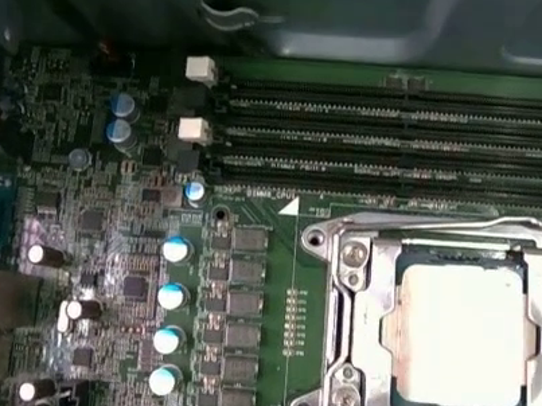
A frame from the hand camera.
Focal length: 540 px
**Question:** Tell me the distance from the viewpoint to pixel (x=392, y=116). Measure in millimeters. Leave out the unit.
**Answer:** 185

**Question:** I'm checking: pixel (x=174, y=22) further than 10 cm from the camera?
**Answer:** yes

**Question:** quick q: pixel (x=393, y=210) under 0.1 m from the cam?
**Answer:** no

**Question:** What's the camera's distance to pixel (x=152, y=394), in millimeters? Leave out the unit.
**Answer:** 170

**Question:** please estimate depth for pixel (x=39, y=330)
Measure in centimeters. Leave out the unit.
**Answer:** 17.6

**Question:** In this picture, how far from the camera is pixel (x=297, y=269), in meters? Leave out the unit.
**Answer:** 0.177

